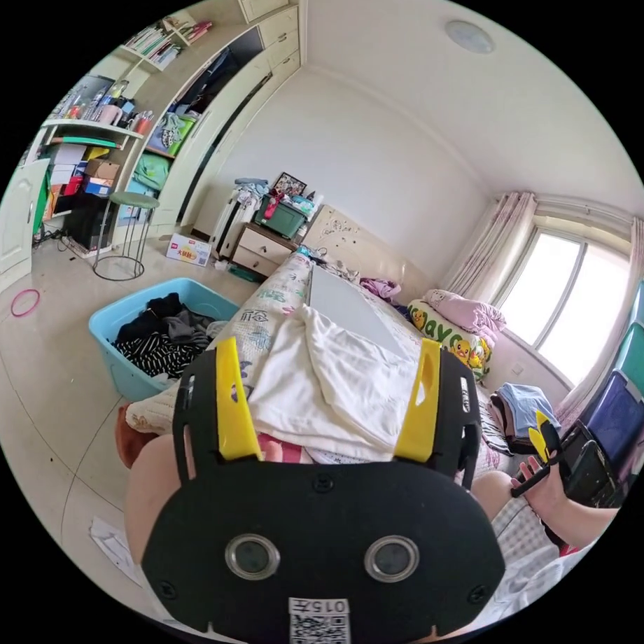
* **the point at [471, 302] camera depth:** 1792 millimeters
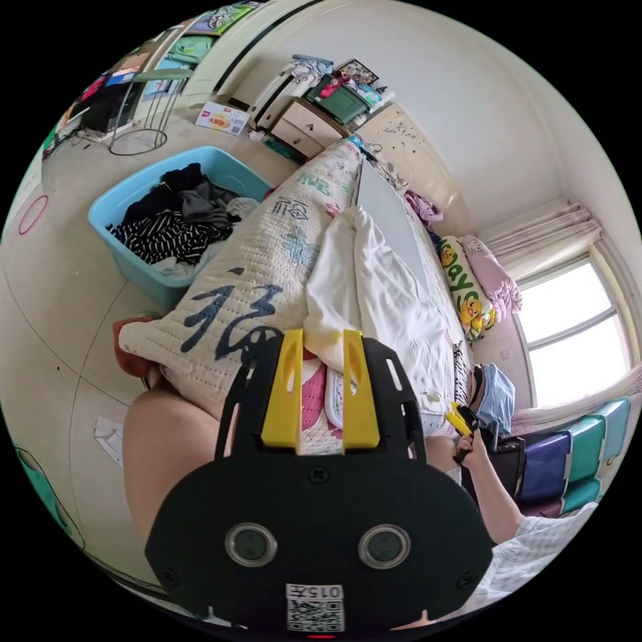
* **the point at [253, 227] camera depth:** 314 millimeters
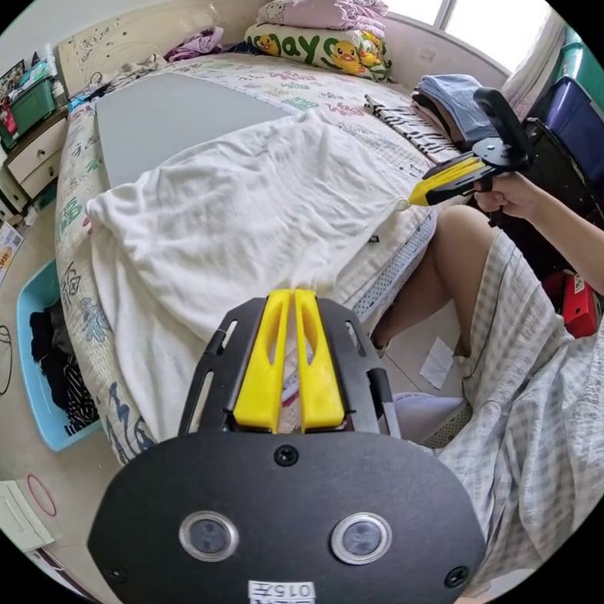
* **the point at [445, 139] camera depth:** 750 millimeters
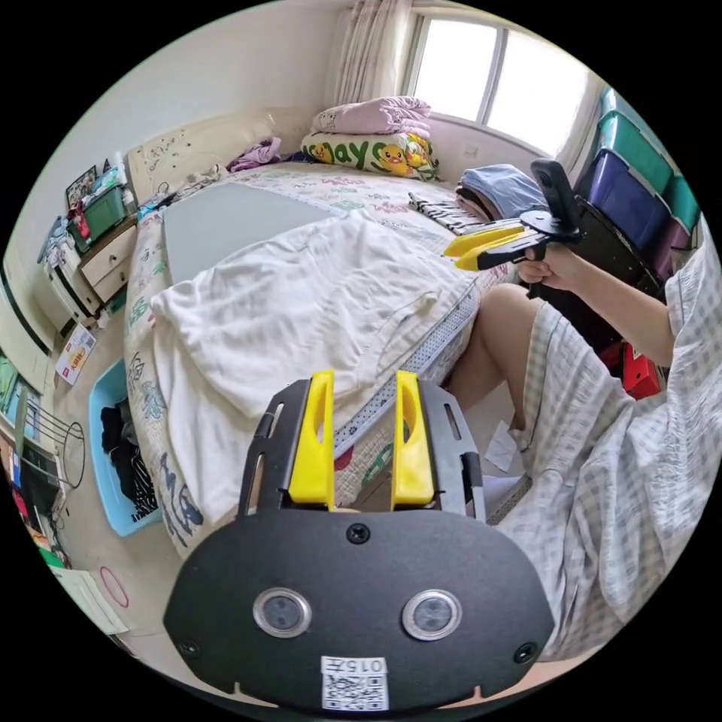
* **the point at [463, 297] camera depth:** 483 millimeters
